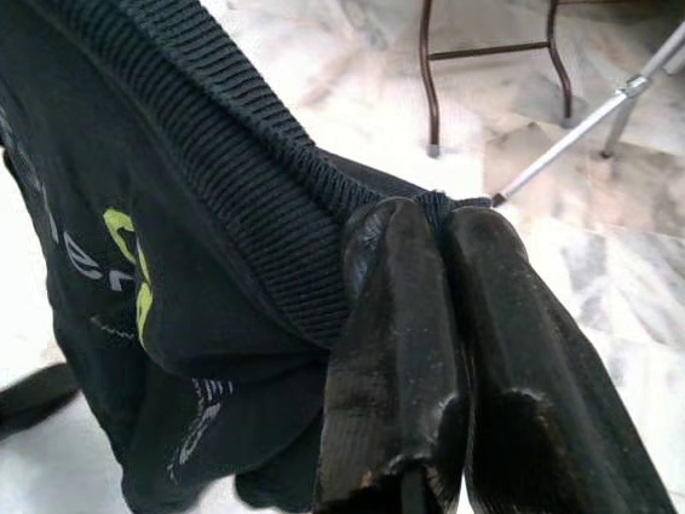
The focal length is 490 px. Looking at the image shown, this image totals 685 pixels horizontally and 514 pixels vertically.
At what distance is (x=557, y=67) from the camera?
4.043 ft

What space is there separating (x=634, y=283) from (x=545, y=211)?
255 mm

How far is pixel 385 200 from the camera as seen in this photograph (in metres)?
0.087

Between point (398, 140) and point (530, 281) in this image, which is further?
point (398, 140)

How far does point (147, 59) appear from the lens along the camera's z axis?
0.300ft

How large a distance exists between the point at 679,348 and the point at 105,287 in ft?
3.769

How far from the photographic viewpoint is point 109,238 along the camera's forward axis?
9.29 inches

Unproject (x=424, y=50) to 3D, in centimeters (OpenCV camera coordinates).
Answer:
(18.4, -46.5, 107.1)

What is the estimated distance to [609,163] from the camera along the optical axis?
4.091ft

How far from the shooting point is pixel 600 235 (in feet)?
3.677

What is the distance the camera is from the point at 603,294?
1042 mm

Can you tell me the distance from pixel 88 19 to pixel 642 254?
1.280 metres

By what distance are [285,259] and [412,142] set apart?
1.073 metres

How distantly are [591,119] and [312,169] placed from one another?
1.054m

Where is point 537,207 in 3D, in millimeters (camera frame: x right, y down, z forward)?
(458, -116, 1118)

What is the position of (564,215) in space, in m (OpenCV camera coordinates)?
(0.525, -0.097, 1.124)

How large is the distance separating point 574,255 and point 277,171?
1.115 m

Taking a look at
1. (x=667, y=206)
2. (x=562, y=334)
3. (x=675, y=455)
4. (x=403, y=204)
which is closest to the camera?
(x=562, y=334)

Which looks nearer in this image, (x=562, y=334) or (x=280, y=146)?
(x=562, y=334)

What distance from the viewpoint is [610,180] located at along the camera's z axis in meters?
1.217

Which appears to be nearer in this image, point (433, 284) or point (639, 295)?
point (433, 284)

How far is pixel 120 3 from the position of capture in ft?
0.297

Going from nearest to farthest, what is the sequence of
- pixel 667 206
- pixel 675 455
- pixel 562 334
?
pixel 562 334 → pixel 675 455 → pixel 667 206
